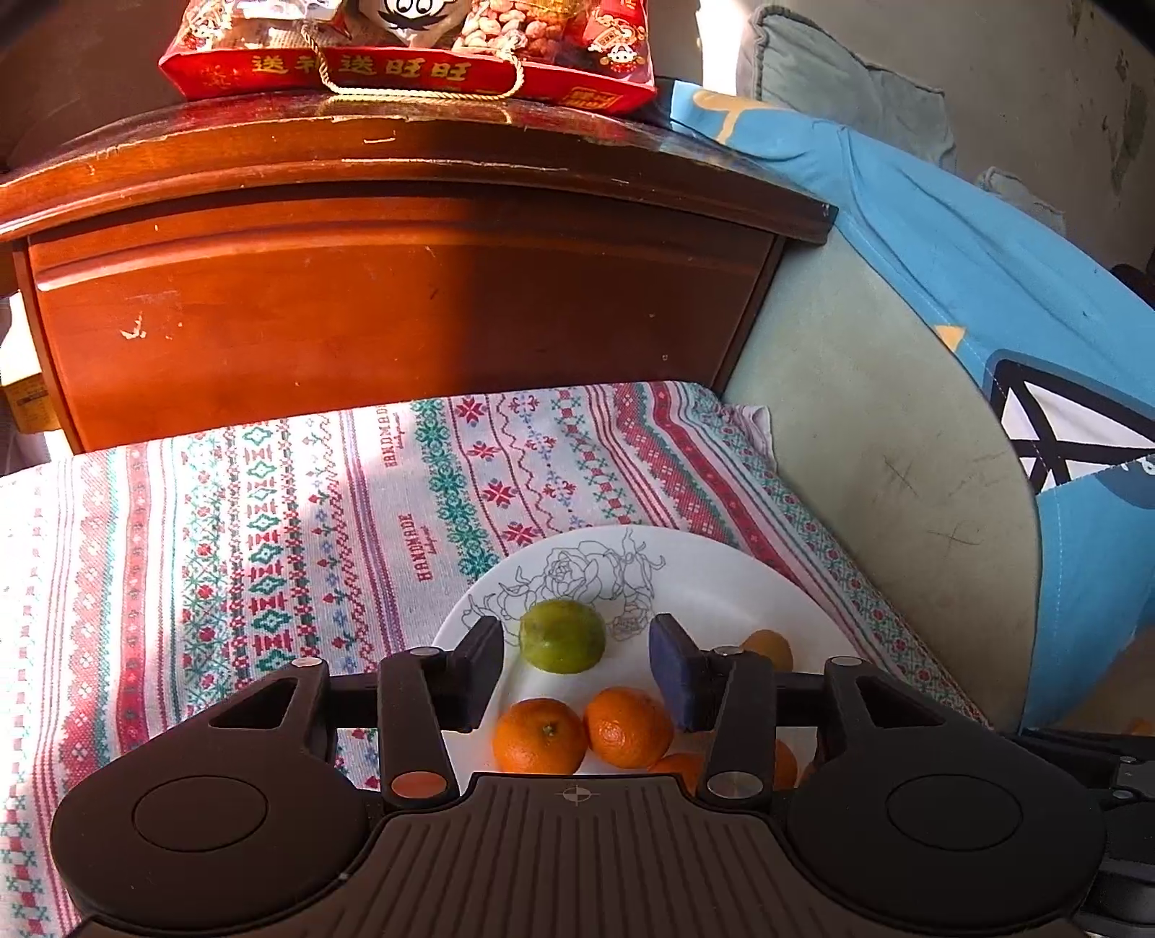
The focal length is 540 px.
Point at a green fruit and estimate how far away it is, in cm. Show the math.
Pixel: (563, 633)
Opposite edges: (562, 599), (562, 673)
Size in pixels = 673 − 599 = 74 px
Actual size ≈ 2.9 cm
Distance = focal length × actual size ÷ size in pixels = 540 × 2.9 ÷ 74 = 21.2 cm
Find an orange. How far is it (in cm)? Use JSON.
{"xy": [539, 737], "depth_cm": 16.3}
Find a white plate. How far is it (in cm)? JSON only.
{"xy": [632, 571], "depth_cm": 24.6}
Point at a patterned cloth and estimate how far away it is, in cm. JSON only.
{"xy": [166, 574], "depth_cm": 18.6}
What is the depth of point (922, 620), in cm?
26.4
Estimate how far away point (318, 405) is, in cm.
27.2
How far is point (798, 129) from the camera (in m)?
0.295
